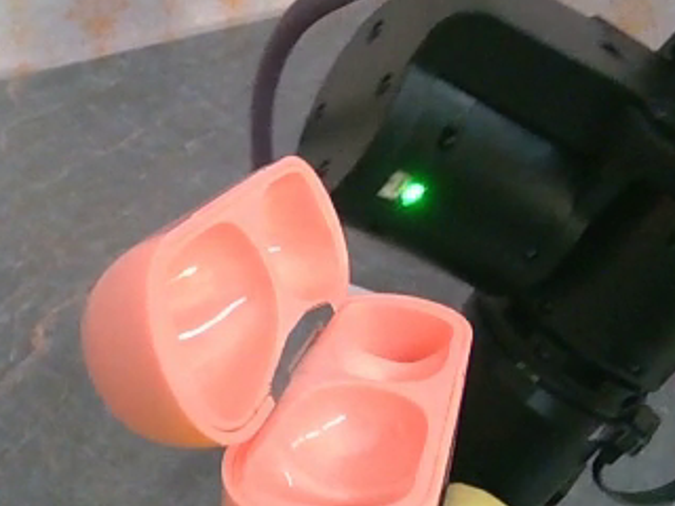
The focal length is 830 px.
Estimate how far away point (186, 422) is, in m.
0.075
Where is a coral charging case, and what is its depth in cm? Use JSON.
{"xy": [336, 464], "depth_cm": 8.4}
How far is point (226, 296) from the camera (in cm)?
9.4
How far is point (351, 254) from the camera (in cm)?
56.9
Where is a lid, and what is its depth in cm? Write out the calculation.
Pixel: (209, 279)
Edges: (172, 225), (269, 384)
Span in the image = sqrt((269 - 172)^2 + (384 - 225)^2) = 186 px
True span: about 2.0 cm
Distance from the camera = focal length * true span / span in the image = 830 * 2.0 / 186 = 8.9 cm
